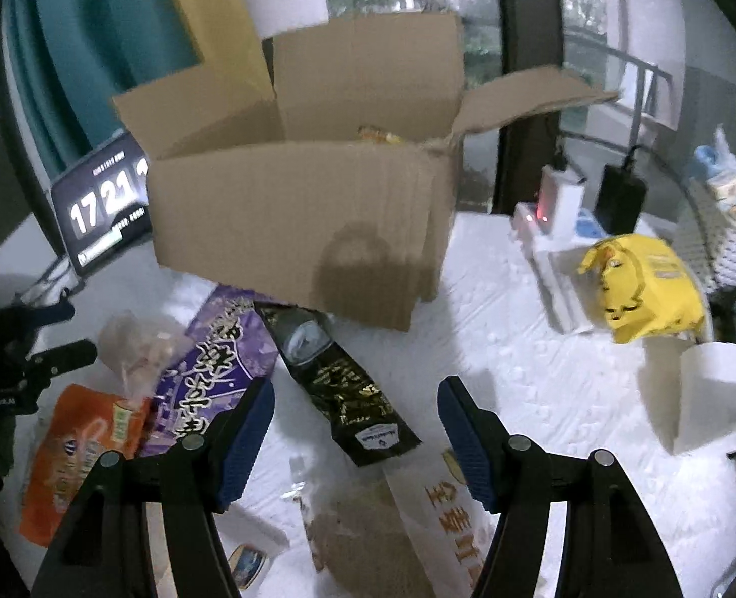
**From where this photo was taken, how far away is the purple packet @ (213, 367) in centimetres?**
The camera is 19.8 centimetres from the purple packet @ (213, 367).

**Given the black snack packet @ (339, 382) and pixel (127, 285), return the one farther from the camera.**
It's pixel (127, 285).

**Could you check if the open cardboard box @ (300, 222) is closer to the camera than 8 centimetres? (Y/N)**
N

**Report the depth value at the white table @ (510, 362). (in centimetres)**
Roughly 19.4 centimetres from the viewpoint.

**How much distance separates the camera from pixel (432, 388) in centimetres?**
Maybe 19.0 centimetres.

